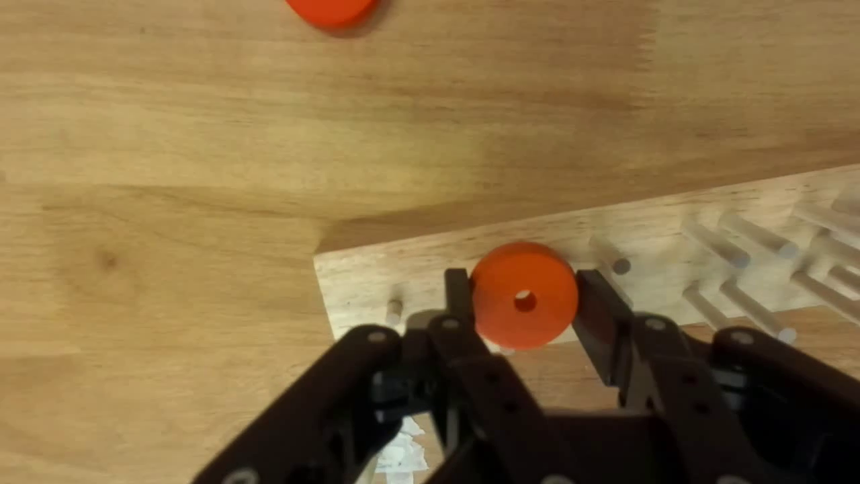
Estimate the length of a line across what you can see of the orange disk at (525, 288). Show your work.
Real span ≈ 3.5 cm
Edges: (522, 241), (529, 349)
Apparent span = √((529 - 522)² + (349 - 241)²) = 108 px
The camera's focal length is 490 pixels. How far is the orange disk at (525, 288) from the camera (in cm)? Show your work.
Distance = focal length · real span / apparent span = 490 · 3.5 / 108 = 15.9 cm
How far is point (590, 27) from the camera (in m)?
0.17
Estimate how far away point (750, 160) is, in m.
0.18
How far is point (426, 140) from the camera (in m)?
0.18
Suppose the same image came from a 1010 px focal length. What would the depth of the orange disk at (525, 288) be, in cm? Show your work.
Distance = focal length · real span / apparent span = 1010 · 3.5 / 108 = 32.7 cm
